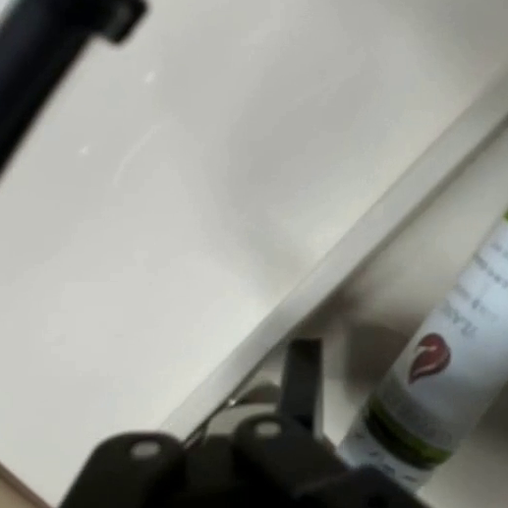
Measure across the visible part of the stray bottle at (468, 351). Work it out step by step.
Physical span ≈ 2.3 cm
Edges: (426, 319), (507, 381)
Apparent span = √((507 - 426)² + (381 - 319)²) = 102 px
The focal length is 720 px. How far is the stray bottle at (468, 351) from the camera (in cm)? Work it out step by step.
Depth = focal length × physical span / apparent span = 720 × 2.3 / 102 = 16.2 cm
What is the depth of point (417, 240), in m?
0.171
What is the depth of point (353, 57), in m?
0.164
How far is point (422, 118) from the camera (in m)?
0.165
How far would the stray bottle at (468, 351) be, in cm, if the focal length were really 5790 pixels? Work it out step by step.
Depth = focal length × physical span / apparent span = 5790 × 2.3 / 102 = 130.6 cm
